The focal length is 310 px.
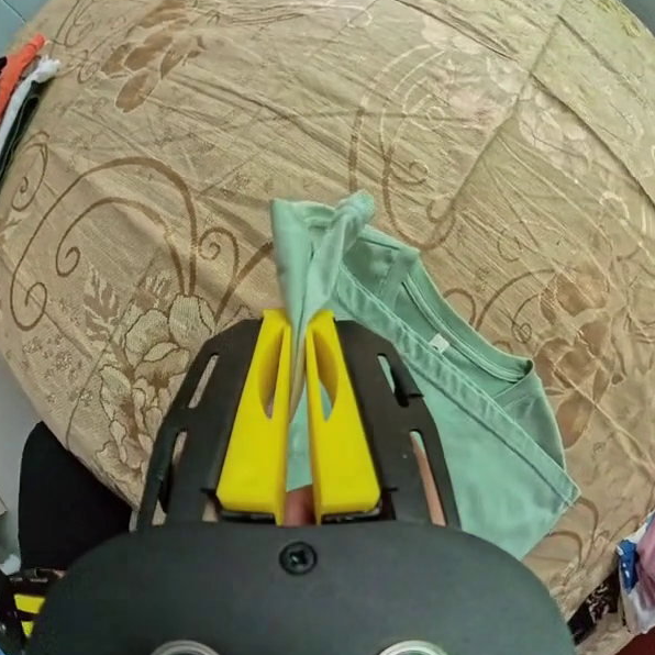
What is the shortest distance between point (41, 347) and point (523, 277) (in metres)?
0.68

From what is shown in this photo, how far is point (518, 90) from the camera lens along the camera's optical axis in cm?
32.4

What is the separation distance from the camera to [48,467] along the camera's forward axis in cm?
34.2

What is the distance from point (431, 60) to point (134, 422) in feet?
2.12

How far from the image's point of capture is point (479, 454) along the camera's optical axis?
0.34m

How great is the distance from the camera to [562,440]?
34.4cm

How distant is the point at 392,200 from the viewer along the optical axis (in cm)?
33.6

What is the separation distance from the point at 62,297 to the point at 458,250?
0.54m

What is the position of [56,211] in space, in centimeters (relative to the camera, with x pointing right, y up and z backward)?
(-41.2, 17.9, -33.5)

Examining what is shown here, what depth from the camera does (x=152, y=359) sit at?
13.43 inches

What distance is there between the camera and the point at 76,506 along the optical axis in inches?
13.75

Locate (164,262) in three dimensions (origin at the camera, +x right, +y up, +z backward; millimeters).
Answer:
(-200, 81, -338)

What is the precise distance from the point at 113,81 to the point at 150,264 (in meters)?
0.35

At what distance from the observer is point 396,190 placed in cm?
33.6

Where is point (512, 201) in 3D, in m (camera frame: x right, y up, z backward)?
(0.240, 0.160, -0.336)

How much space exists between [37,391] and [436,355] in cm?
57.0

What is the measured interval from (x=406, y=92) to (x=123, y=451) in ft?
2.00

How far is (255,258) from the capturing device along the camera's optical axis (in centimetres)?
34.0
